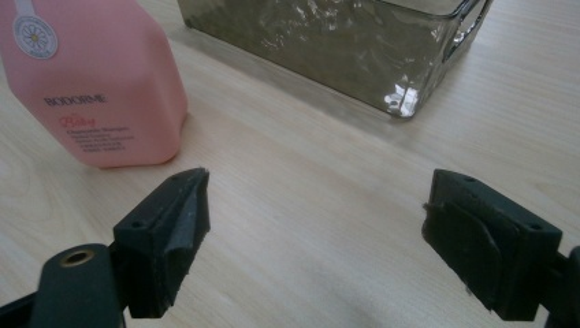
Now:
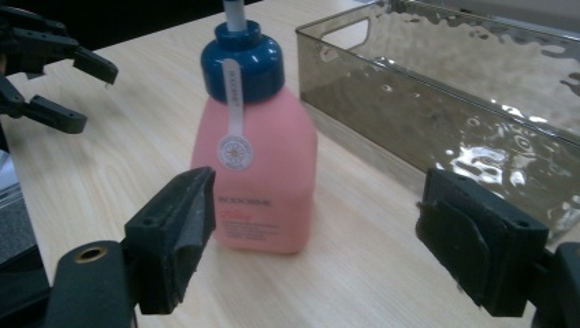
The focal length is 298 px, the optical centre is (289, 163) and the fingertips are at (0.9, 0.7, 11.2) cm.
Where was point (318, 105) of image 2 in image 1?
[202, 29]
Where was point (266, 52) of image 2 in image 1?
out of view
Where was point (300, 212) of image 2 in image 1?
[146, 107]
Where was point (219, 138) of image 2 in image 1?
[11, 21]
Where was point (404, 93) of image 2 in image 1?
out of view
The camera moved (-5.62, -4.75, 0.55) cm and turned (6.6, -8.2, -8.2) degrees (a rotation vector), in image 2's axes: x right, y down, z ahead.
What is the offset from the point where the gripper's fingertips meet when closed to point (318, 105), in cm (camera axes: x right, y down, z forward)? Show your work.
Same point in image 1: (202, 29)
Lens distortion: small
Corrected for the turn = (202, 29) rotated by (-6.6, 8.2, 8.2) degrees = (265, 64)
Shift in x = 265 − 318 = -53 px
Pixels from centre = 265 − 289 = -24 px
Depth = (focal length × move right − pixels from centre × move ahead) / shift = (298 × (-5.62) − (-24) × 0.55) / (-53) = (-1674.76 − (-13.2)) / (-53) = -1661.56 / (-53) = 31.4 cm
Right of the camera = (x − centre x) × depth / focal length = (318 − 289) × 31.4 / 298 = 3.1 cm
Down from the camera = (y − centre y) × depth / focal length = (105 − 163) × 31.4 / 298 = -6.1 cm
Offset = (right, down, depth) − fingertips = (3.1, -6.1, 31.4) − (0.9, 0.7, 11.2) = (2.2, -6.8, 20.2) cm
Between the fingers? no
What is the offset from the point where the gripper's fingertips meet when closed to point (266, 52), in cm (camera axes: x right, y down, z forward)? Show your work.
Same point in image 1: out of view, so can't triangulate
Depth ≈ 12.8 cm
Right of the camera = (x − centre x) × depth / focal length = (266 − 289) × 12.8 / 298 = -1.0 cm
Down from the camera = (y − centre y) × depth / focal length = (52 − 163) × 12.8 / 298 = -4.8 cm
Offset = (right, down, depth) − fingertips = (-1.0, -4.8, 12.8) − (0.9, 0.7, 11.2) = (-1.9, -5.5, 1.6) cm
Between the fingers? no
